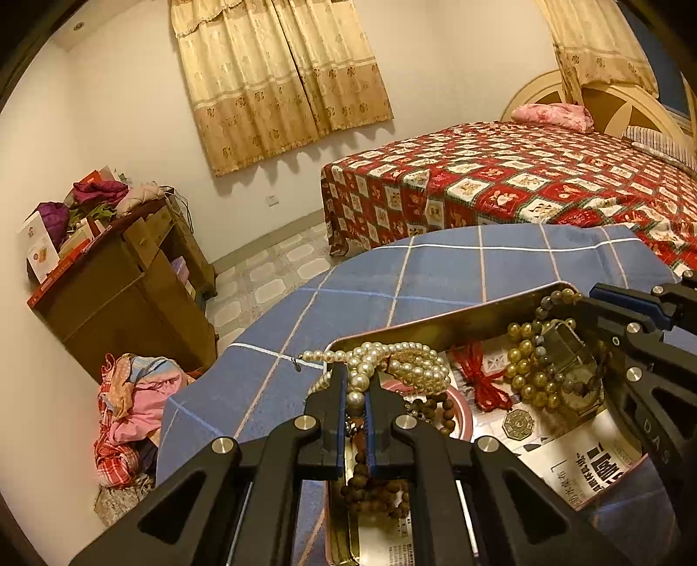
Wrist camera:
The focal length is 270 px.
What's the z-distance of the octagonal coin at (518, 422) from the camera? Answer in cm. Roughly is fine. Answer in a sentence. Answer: From where the picture was taken, the octagonal coin at (518, 422) is about 14 centimetres away.
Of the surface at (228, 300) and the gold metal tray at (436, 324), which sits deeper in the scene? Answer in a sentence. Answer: Of the surface at (228, 300) and the gold metal tray at (436, 324), the more distant from the viewpoint is the surface at (228, 300).
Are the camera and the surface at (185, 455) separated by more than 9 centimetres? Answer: yes
